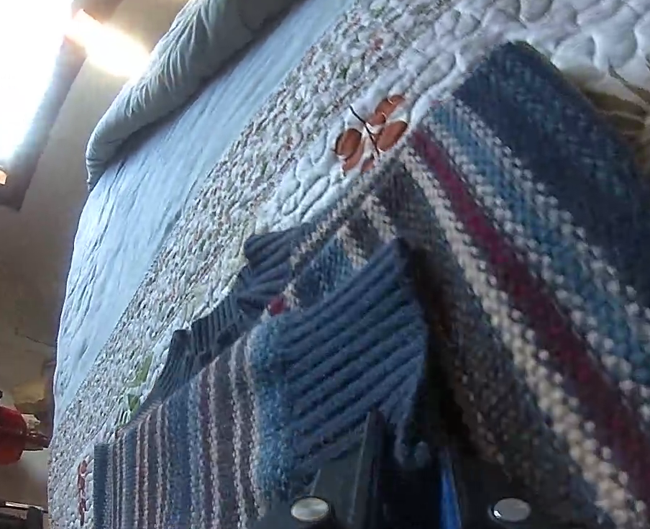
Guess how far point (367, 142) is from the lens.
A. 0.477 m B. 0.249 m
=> B
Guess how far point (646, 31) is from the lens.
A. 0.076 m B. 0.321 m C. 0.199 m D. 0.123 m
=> D
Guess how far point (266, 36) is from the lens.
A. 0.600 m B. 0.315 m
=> A
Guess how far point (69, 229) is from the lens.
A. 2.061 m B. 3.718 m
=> A
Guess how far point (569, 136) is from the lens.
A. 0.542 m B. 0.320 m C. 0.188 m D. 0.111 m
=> D
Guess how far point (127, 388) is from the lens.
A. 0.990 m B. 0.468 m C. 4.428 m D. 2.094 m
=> B
